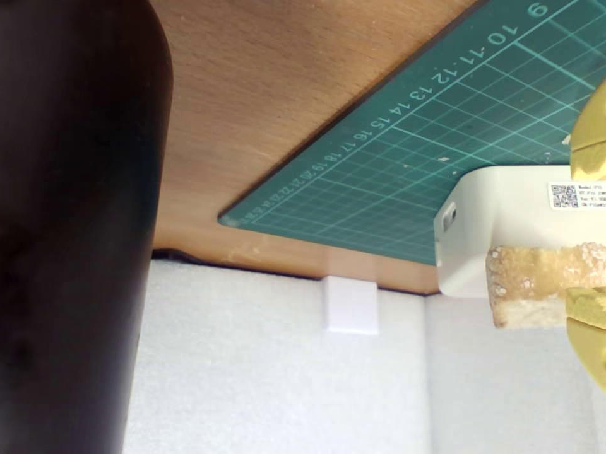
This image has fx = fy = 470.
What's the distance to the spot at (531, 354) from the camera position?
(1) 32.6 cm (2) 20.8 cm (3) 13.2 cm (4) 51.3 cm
(4)
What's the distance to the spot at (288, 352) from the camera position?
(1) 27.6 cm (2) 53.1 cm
(2)
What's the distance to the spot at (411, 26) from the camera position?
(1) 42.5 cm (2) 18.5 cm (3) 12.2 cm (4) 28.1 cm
(2)
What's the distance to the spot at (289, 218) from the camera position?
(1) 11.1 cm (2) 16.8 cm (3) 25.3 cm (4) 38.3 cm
(4)
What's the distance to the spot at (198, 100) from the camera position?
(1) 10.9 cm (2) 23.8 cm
(2)
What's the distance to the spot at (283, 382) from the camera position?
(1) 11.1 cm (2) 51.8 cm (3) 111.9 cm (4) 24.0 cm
(2)
